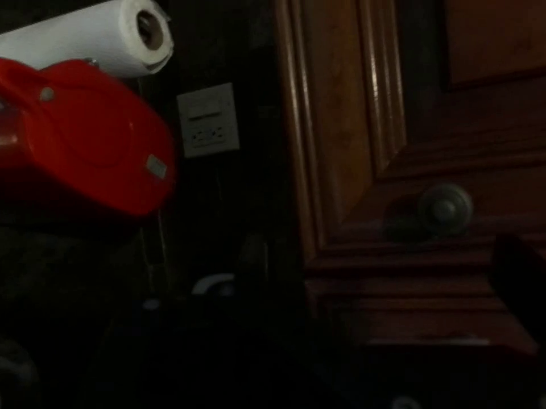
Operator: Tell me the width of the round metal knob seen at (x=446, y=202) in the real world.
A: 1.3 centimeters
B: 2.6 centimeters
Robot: B: 2.6 centimeters
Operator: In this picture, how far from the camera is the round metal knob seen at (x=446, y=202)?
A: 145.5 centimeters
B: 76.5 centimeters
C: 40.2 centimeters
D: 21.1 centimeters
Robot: D: 21.1 centimeters
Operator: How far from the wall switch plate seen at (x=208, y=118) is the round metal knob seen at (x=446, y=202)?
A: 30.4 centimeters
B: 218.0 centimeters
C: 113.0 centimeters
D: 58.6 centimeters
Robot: D: 58.6 centimeters
